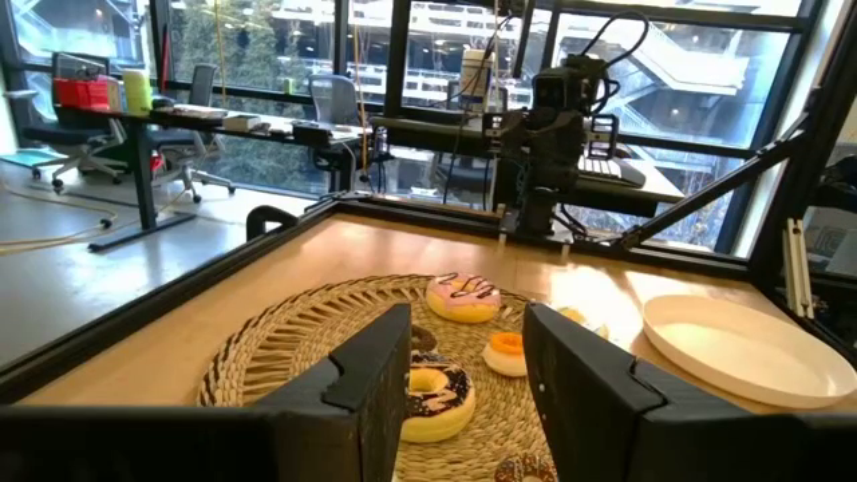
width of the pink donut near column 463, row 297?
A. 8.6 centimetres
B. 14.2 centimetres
A
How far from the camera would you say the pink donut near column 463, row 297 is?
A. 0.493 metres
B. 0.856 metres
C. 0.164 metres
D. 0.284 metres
A
